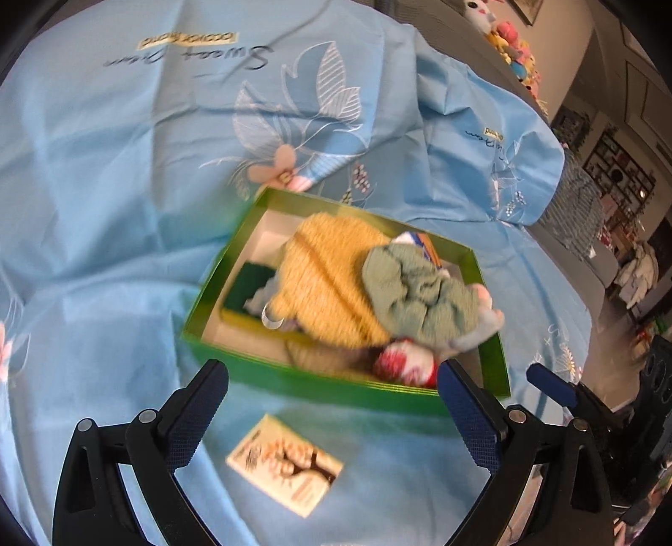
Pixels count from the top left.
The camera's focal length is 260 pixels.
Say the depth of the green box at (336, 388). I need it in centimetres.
17.2 cm
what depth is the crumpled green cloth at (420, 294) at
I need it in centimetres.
19.7 cm
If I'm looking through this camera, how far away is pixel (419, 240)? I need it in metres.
0.256 m
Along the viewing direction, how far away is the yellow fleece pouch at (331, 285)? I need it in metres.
0.188 m
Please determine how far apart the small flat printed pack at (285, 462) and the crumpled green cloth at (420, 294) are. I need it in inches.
6.5 in
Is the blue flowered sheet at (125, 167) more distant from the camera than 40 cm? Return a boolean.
False
